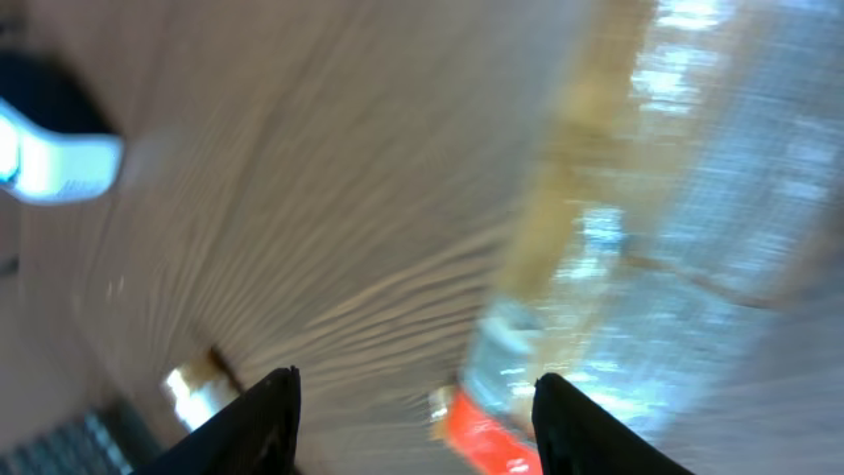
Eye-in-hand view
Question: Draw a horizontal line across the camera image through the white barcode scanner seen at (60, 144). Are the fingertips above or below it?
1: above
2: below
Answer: 2

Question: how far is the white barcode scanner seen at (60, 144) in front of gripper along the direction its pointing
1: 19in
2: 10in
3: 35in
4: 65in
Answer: 2

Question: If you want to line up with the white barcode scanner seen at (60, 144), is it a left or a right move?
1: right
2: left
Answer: 2

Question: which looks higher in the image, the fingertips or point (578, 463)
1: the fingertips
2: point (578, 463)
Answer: 1

